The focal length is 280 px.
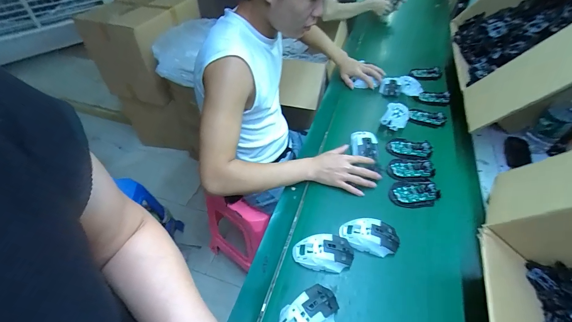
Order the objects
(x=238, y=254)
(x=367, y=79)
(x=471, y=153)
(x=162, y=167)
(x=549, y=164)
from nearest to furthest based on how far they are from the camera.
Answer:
(x=549, y=164) → (x=471, y=153) → (x=367, y=79) → (x=238, y=254) → (x=162, y=167)

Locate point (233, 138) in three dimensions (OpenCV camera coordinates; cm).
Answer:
(-11.4, -4.9, 60.4)

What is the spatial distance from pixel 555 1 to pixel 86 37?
6.339 ft

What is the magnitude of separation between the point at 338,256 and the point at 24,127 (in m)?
0.488

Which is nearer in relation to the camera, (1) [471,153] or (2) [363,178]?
(2) [363,178]

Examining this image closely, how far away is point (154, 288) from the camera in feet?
0.903

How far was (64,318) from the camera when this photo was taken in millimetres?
173

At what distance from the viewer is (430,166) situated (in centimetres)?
70.7

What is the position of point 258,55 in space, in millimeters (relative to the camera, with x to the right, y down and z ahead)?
(-64, -245, 642)

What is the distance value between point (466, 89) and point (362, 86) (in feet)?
1.061

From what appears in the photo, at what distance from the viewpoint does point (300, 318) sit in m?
0.453

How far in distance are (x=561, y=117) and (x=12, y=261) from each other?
1011 millimetres

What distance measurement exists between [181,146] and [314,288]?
1.505 meters

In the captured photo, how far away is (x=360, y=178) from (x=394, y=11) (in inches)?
43.86

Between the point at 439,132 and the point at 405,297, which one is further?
the point at 439,132

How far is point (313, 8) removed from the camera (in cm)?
58.9

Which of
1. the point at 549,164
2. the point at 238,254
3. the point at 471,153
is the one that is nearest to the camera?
the point at 549,164

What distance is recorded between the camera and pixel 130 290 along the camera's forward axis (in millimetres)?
269

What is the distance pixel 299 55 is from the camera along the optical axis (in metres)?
1.437

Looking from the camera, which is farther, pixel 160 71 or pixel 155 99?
pixel 155 99

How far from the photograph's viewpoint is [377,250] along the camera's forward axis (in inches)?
21.51

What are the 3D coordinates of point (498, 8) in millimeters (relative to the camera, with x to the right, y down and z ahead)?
(734, -527, 957)

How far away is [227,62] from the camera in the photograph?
586 mm
